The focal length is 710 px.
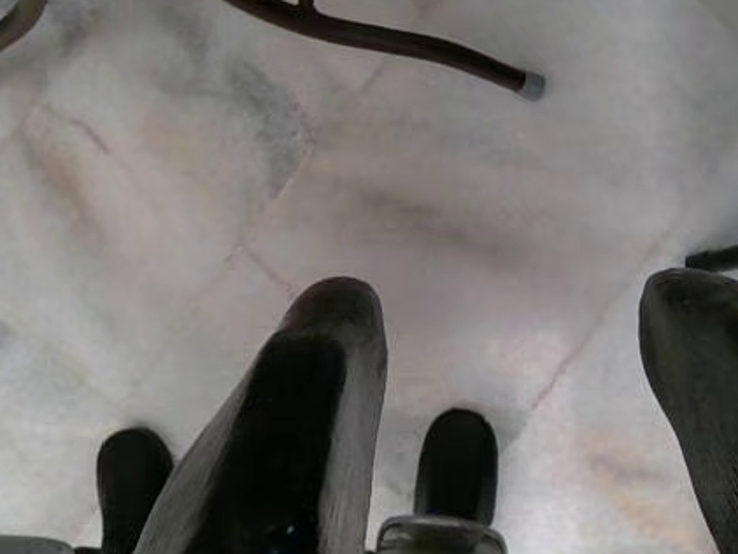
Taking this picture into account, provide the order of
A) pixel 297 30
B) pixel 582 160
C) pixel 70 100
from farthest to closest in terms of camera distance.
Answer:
pixel 70 100, pixel 582 160, pixel 297 30

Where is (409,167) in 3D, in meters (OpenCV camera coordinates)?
(0.039, -0.105, 0.679)

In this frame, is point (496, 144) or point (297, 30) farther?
point (496, 144)

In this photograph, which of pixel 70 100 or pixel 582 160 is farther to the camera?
pixel 70 100

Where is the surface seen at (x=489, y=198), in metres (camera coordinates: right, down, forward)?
(0.115, -0.073, 0.664)

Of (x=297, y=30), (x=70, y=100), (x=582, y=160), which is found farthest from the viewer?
(x=70, y=100)

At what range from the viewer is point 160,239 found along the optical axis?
0.709m

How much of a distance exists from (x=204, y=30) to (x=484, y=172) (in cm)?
32.3

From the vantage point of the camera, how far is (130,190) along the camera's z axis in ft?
2.367

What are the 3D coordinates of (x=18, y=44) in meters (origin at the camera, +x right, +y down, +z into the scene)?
(-0.363, -0.242, 0.765)

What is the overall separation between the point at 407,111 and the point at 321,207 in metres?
0.126

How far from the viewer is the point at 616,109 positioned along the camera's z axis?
2.151ft

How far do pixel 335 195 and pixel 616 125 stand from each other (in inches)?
10.92

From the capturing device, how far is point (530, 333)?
2.112 feet

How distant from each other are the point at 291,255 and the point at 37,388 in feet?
0.891

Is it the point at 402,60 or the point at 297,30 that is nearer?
the point at 297,30

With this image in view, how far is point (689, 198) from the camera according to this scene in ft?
2.085

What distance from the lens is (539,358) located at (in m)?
0.640

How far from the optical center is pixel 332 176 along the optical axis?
0.690m

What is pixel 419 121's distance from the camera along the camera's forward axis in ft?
2.242

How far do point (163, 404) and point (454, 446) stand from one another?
274mm

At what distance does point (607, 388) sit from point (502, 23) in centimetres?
36.7

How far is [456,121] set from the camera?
0.678 m
